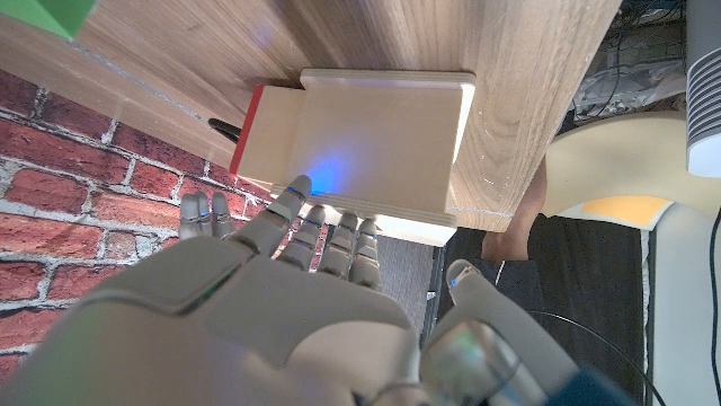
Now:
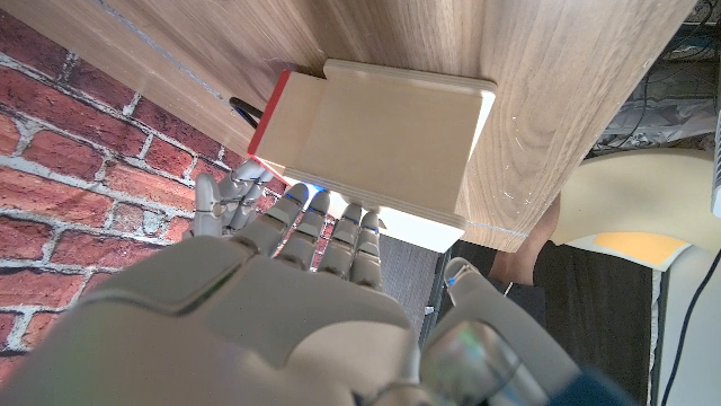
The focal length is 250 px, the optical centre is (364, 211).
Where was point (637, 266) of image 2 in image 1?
[625, 229]
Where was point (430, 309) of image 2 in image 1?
[432, 294]
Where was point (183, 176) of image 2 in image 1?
[170, 196]
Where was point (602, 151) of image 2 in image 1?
[581, 122]
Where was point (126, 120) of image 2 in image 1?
[106, 148]
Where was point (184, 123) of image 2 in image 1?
[165, 143]
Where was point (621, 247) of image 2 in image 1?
[608, 212]
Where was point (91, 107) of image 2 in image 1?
[69, 140]
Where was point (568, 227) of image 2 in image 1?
[556, 198]
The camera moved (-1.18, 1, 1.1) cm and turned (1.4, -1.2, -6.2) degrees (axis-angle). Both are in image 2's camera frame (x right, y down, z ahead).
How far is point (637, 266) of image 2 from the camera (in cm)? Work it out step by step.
Match in image 1: (625, 229)
Lens distortion: small
Corrected for the turn = (625, 229) rotated by (-1.4, 1.2, 6.2) degrees = (633, 265)
Parallax in x = 633 - 637 = -4 px, too small to triangulate
Depth by eye: about 178.3 cm
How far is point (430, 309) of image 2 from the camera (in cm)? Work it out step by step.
Match in image 1: (432, 294)
Lens distortion: small, but non-square pixels can throw off triangulation
Depth by eye: about 192.2 cm
